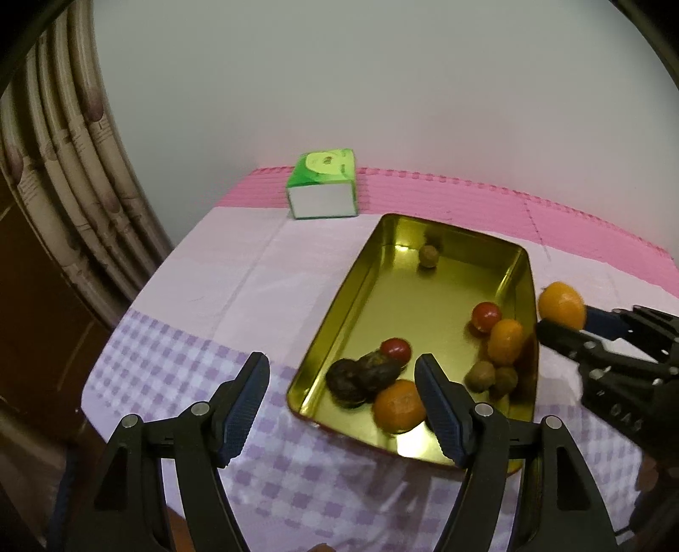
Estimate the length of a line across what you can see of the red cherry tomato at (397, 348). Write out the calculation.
Actual size ≈ 2.6 cm
Endpoints: (384, 341), (411, 356)
Apparent size = √((411 − 384)² + (356 − 341)²) = 31 px
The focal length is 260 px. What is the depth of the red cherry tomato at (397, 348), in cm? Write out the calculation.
Depth = focal length × actual size / apparent size = 260 × 2.6 / 31 = 21.8 cm
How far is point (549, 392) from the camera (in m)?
0.177
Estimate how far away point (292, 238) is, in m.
0.352
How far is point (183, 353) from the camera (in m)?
0.243
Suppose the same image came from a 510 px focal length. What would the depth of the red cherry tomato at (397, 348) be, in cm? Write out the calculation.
Depth = focal length × actual size / apparent size = 510 × 2.6 / 31 = 42.8 cm
